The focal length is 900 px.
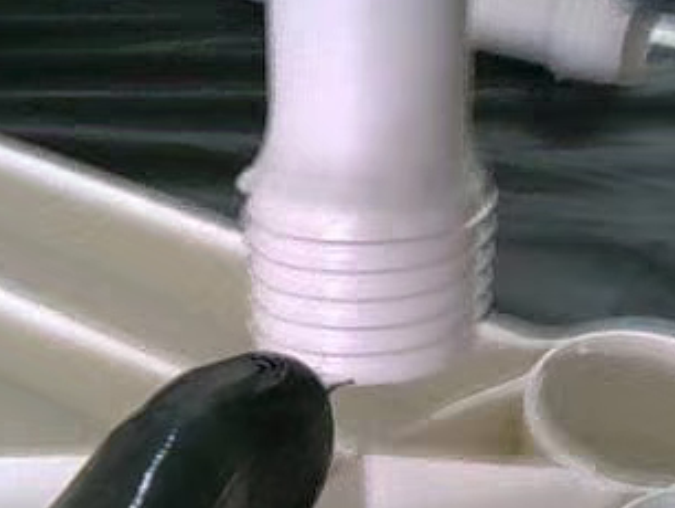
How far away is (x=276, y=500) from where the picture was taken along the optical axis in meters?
0.09

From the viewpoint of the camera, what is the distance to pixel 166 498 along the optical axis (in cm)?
6.8

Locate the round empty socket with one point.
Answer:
[643,418]

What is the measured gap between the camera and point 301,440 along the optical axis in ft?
0.31

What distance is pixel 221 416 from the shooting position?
0.262 ft
